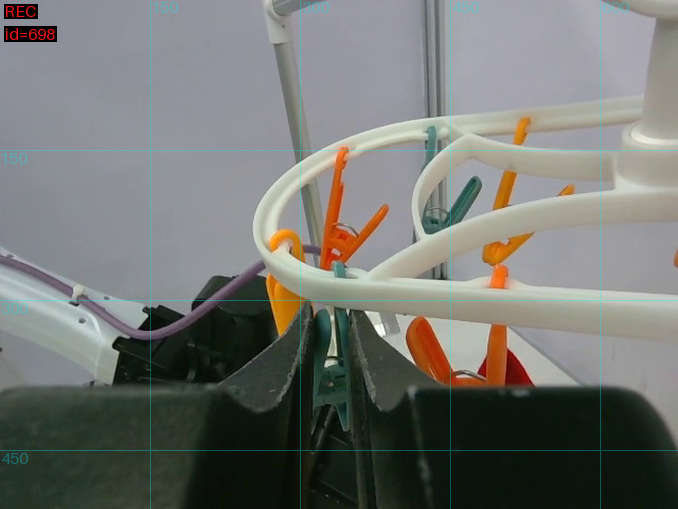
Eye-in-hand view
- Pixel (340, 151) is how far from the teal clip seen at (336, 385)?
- Somewhere around 11.6 cm.
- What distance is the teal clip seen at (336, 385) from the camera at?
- About 14.4 cm from the camera.
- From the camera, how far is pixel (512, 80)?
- Estimated at 64.4 cm.
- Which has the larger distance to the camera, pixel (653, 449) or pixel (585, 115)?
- Pixel (585, 115), it's more distant.
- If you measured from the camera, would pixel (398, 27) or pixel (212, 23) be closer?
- It looks like pixel (212, 23) is nearer.
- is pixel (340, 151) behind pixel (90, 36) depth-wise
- no
